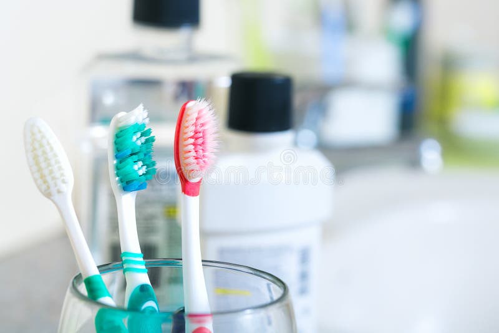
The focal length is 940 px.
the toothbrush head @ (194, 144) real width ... 1.4 centimetres
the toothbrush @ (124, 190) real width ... 1.1 centimetres
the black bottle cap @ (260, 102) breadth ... 3.0 centimetres
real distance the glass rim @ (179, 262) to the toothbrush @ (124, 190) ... 3.1 centimetres
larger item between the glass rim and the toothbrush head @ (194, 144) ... the glass rim
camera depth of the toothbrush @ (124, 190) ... 31.4 centimetres
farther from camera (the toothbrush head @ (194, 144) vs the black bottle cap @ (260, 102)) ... the black bottle cap
